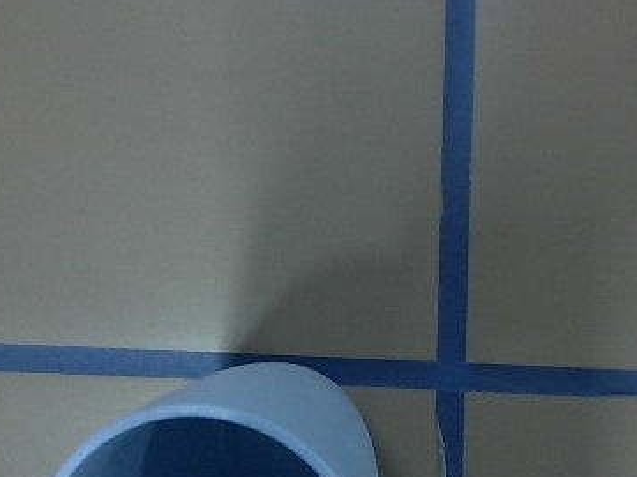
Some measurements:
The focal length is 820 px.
What's the distance to the spot at pixel x=562, y=64 from the camera position? (Unit: cm) Round it. Say it as you would aloud.
Answer:
twenty-seven centimetres
Quick one: depth of the spot at pixel x=496, y=338? (Unit: cm) Round it. Say it as you would aloud.
Answer:
twenty-seven centimetres
Range to the spot at pixel x=66, y=251? (Unit: cm) Round it. Say it as you would aloud.
Answer:
twenty-nine centimetres
depth from camera for the spot at pixel x=207, y=18
(Unit: cm) Round it. Say it as you would aloud.
Answer:
twenty-eight centimetres
